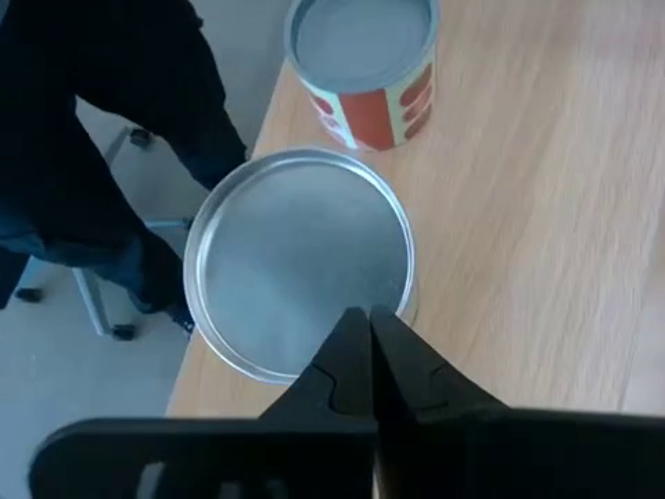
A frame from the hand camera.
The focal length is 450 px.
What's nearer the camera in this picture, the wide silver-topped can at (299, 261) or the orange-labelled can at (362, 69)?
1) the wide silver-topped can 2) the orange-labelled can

1) the wide silver-topped can

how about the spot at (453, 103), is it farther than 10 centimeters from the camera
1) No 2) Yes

2) Yes

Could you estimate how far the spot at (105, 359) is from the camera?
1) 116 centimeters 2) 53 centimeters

1) 116 centimeters

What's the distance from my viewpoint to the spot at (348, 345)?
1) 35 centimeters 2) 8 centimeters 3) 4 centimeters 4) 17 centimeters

2) 8 centimeters

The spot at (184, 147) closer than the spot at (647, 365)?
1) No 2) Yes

1) No

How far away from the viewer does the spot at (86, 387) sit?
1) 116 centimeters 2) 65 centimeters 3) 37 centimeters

1) 116 centimeters

